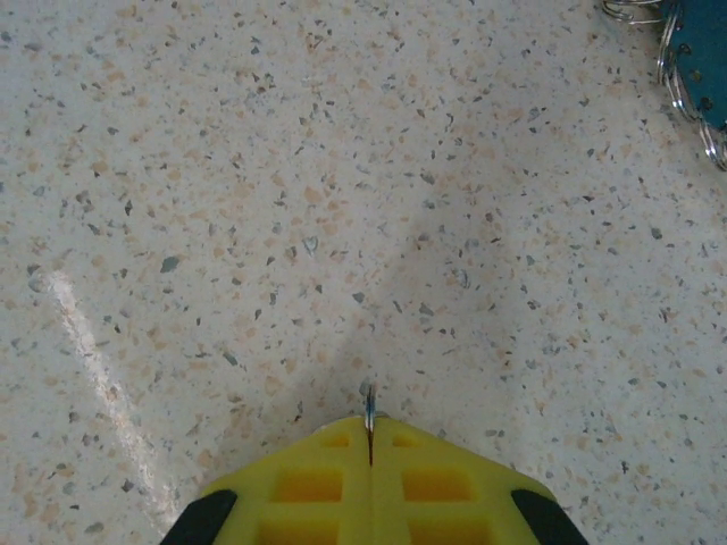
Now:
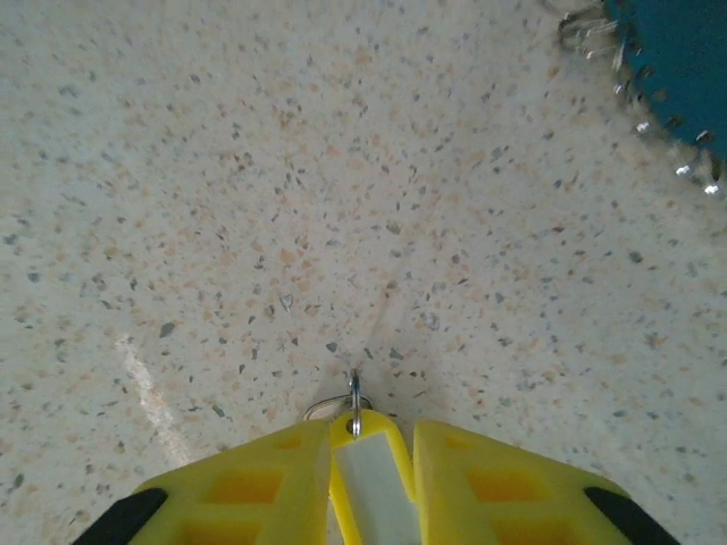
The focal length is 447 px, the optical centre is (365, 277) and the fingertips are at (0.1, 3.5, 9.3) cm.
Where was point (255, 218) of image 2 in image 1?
[276, 148]
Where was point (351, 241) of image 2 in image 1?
[383, 186]
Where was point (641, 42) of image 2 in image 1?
[683, 20]
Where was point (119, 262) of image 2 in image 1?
[110, 181]
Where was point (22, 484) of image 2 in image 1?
out of view
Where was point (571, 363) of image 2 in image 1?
[594, 331]
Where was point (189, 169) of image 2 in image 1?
[198, 82]
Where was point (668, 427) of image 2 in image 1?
[674, 395]
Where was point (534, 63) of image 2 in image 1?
[575, 24]
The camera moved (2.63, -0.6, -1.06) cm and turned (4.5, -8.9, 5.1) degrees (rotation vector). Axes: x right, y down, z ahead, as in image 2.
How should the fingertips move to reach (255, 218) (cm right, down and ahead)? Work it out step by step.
Same point in image 1: (276, 148)
Lens distortion: small
Without the rotation = (276, 148) rotated by (-4.5, 8.9, -5.1) degrees = (338, 192)
Shift in x = 338 - 255 = 83 px
Pixels from centre = 338 - 365 = -27 px
Depth = (focal length × move right - pixels from centre × move ahead) / shift = (447 × 2.63 - (-27) × (-1.06)) / 83 = (1175.61 - 28.62) / 83 = 1146.99 / 83 = 13.8 cm
Right of the camera = (x - centre x) × depth / focal length = (255 - 365) × 13.8 / 447 = -3.4 cm
Down from the camera = (y - centre y) × depth / focal length = (218 - 277) × 13.8 / 447 = -1.8 cm
Offset = (right, down, depth) - fingertips = (-3.4, -1.8, 13.8) - (0.1, 3.5, 9.3) = (-3.5, -5.3, 4.5) cm
Between the fingers? no
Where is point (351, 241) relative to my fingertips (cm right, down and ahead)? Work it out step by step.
Same point in image 1: (383, 186)
Lens distortion: small
Without the rotation = (383, 186) rotated by (-4.5, 8.9, -5.1) degrees = (446, 217)
Shift in x = 446 - 351 = 95 px
Pixels from centre = 446 - 365 = 81 px
Depth = (focal length × move right - pixels from centre × move ahead) / shift = (447 × 2.63 - 81 × (-1.06)) / 95 = (1175.61 - (-85.86)) / 95 = 1261.47 / 95 = 13.3 cm
Right of the camera = (x - centre x) × depth / focal length = (351 - 365) × 13.3 / 447 = -0.4 cm
Down from the camera = (y - centre y) × depth / focal length = (241 - 277) × 13.3 / 447 = -1.1 cm
Offset = (right, down, depth) - fingertips = (-0.4, -1.1, 13.3) - (0.1, 3.5, 9.3) = (-0.5, -4.6, 4.0) cm
Between the fingers? no
